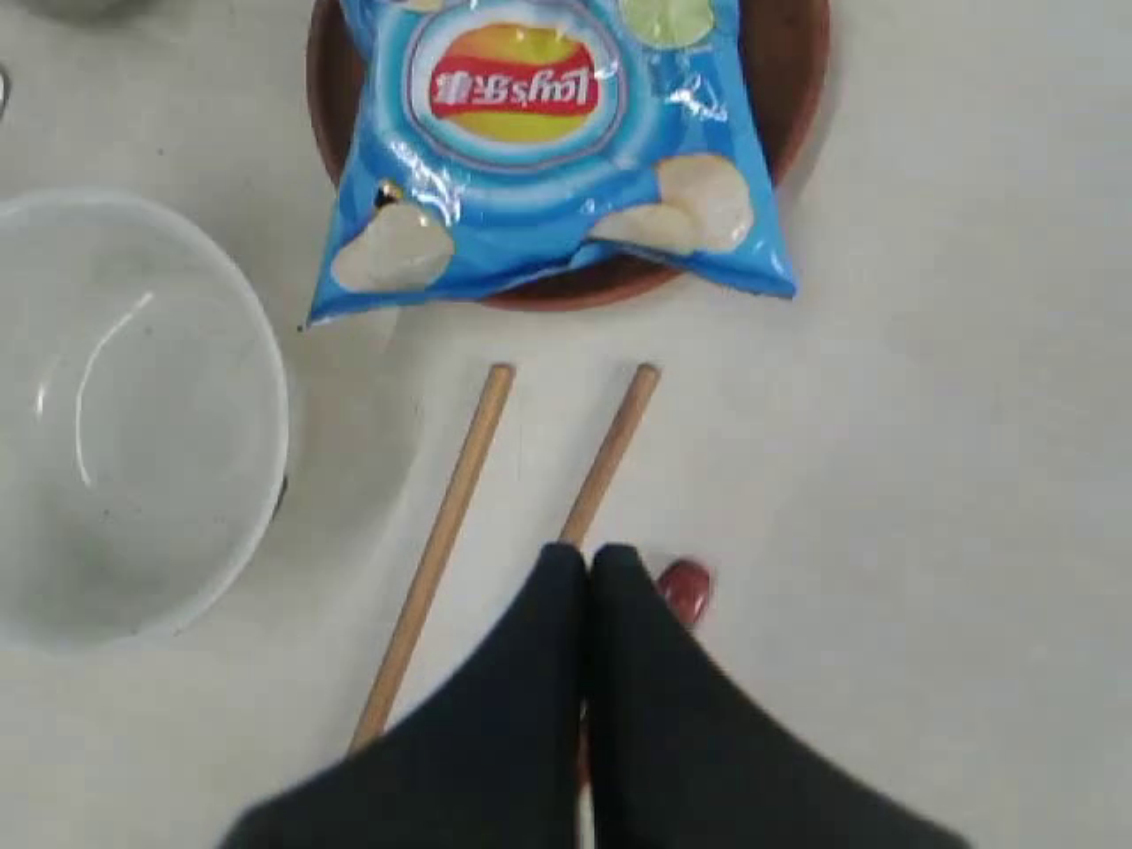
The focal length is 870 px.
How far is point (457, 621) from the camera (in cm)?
26.9
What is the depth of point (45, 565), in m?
0.270
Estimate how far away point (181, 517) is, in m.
0.278
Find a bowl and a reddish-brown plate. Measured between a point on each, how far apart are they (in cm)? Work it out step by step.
Bowl: at (144, 381), depth ≈ 28.3 cm
Reddish-brown plate: at (784, 45), depth ≈ 24.0 cm
Difference in the image plane ≈ 21.6 cm
Depth difference = 28.3 - 24.0 = 4.3 cm
Straight-line distance = sqrt(difference in the image plane^2 + depth difference^2) = sqrt(21.6^2 + 4.3^2) = 22.0 cm
